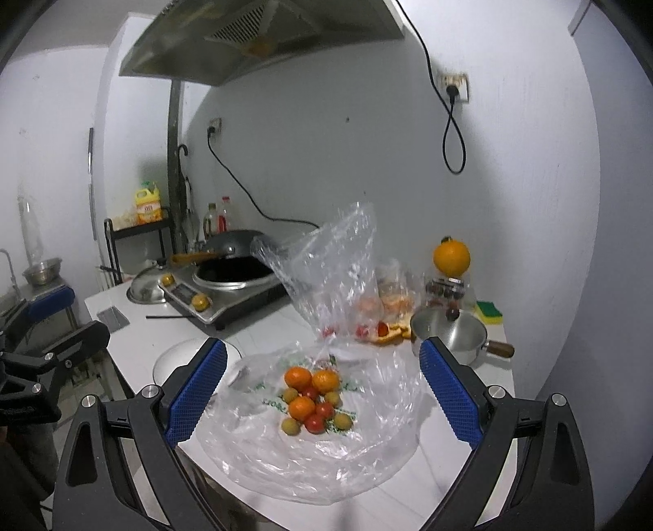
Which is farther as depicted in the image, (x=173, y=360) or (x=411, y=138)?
(x=411, y=138)

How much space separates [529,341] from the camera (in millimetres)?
567

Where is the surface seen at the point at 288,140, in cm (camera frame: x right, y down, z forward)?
(-12.2, -45.2, 81.5)

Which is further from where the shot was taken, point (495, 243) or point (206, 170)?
point (206, 170)

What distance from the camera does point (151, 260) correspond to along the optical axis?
1.231m

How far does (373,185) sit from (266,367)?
1.903 feet

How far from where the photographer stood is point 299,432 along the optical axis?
12.09 inches

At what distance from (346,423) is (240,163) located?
39.16 inches

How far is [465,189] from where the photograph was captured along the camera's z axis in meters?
0.584

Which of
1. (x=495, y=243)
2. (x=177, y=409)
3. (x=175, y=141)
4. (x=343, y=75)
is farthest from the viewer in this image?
(x=175, y=141)

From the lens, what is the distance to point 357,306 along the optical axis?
0.519m

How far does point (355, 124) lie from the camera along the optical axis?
68.5 centimetres

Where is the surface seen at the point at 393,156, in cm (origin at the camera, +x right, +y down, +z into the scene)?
(20.5, -32.1, 66.1)

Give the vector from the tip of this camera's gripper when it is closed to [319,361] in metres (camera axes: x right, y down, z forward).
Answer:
(-0.006, 0.133, 0.302)

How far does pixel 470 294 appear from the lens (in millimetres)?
616

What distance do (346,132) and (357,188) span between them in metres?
0.186

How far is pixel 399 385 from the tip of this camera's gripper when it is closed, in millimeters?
259

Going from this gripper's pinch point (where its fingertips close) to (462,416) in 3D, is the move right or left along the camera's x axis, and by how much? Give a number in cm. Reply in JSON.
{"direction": "right", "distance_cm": 5.2}

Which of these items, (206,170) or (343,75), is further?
(206,170)

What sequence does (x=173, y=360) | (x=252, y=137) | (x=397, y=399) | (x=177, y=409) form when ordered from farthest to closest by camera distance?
1. (x=252, y=137)
2. (x=173, y=360)
3. (x=397, y=399)
4. (x=177, y=409)

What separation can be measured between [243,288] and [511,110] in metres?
0.872

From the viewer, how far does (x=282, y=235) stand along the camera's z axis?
93.7 cm

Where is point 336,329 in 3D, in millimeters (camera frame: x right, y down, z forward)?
(30, 131, 520)

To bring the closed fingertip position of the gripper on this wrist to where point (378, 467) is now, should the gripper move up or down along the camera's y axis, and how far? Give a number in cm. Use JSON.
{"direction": "down", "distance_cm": 21.2}

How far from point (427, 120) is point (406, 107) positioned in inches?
2.97

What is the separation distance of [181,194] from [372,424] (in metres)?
1.330

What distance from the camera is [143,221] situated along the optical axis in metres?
1.035
